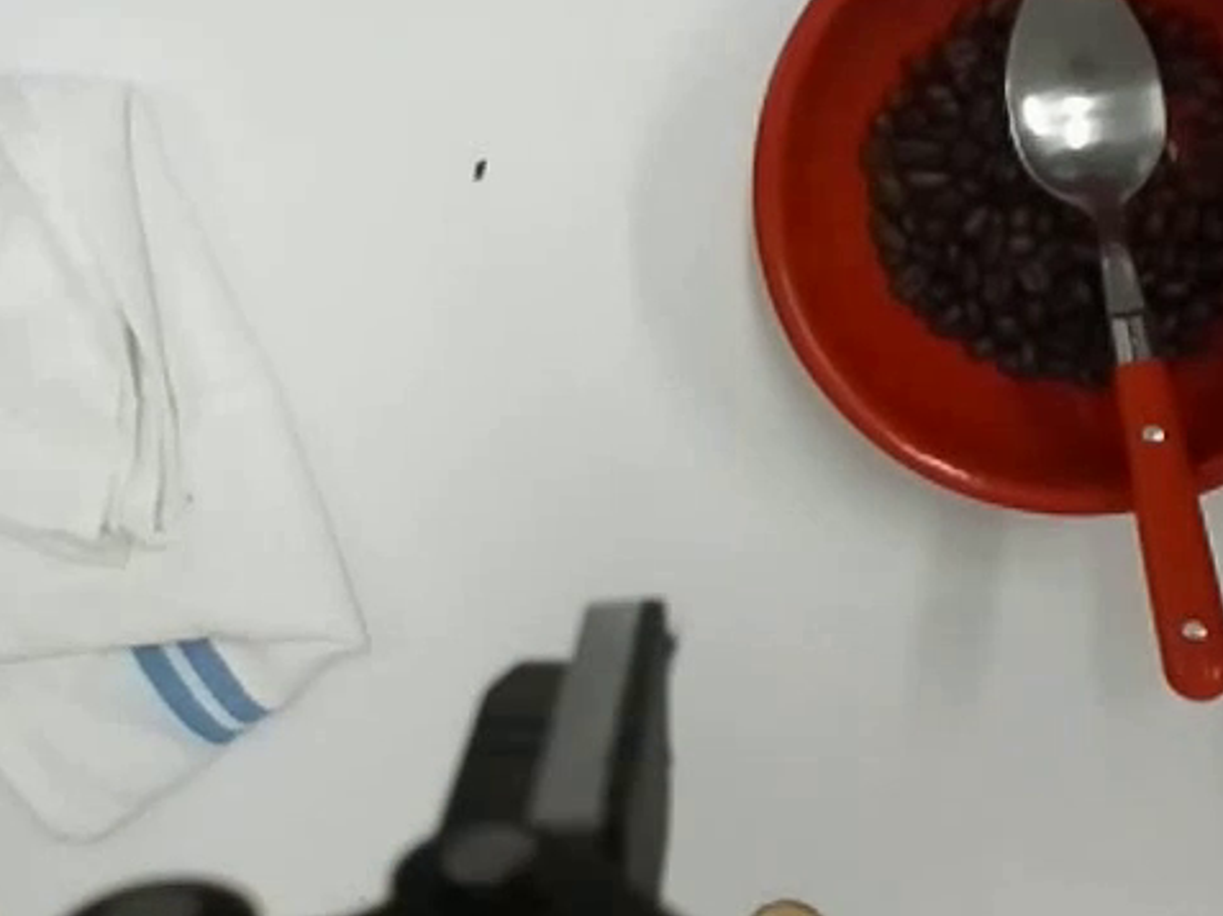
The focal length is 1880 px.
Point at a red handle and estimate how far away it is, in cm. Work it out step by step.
Position in the image: (1198, 663)
Edges: (1136, 361), (1206, 698)
Span in the image = sqrt((1206 - 1136)^2 + (698 - 361)^2) = 344 px
True span: about 8.5 cm
Depth = focal length * true span / span in the image = 1880 * 8.5 / 344 = 46.5 cm
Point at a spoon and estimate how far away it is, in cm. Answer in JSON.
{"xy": [1085, 67], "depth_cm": 49.3}
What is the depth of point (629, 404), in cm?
57.0
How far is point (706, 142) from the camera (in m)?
0.544
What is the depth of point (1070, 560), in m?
0.550
